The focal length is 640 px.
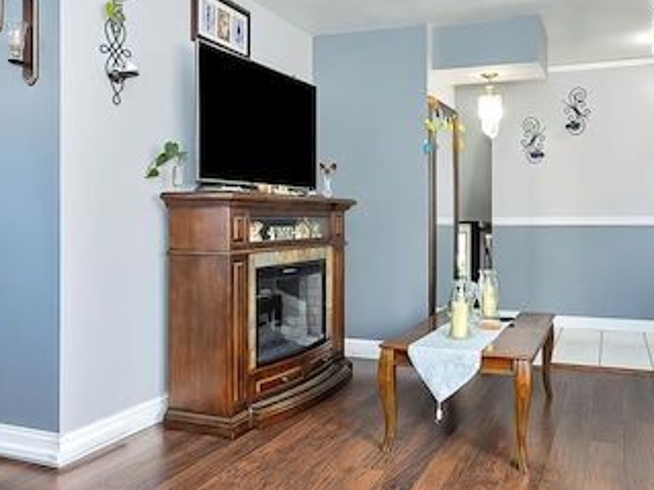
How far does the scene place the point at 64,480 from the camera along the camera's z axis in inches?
104

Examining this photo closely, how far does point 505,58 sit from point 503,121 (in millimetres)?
1658

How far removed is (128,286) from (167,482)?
99cm

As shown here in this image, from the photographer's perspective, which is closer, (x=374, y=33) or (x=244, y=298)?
(x=244, y=298)

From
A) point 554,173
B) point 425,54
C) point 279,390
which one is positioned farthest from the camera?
point 554,173

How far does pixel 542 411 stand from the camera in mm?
3386

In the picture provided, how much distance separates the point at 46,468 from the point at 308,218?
182 centimetres

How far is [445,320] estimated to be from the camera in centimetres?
360

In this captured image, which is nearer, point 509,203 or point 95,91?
point 95,91

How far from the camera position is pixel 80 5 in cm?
284

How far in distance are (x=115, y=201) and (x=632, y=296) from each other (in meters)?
4.52

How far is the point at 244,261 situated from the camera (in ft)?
10.5

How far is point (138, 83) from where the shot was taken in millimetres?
3199

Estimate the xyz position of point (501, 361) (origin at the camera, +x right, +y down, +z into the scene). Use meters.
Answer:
(0.71, 0.47, 2.59)

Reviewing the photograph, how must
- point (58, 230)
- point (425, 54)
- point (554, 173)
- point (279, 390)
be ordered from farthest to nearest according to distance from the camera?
1. point (554, 173)
2. point (425, 54)
3. point (279, 390)
4. point (58, 230)

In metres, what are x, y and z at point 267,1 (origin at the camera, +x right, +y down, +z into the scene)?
(-0.37, -1.57, 4.12)

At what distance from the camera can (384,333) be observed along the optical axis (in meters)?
4.75

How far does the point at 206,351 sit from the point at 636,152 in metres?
4.25

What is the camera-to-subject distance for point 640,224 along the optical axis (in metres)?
5.51

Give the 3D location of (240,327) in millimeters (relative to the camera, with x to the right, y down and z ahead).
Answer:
(-412, 397, 3187)

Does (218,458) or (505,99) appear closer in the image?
(218,458)

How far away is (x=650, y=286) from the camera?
5.50 metres

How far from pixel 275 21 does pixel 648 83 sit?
332cm
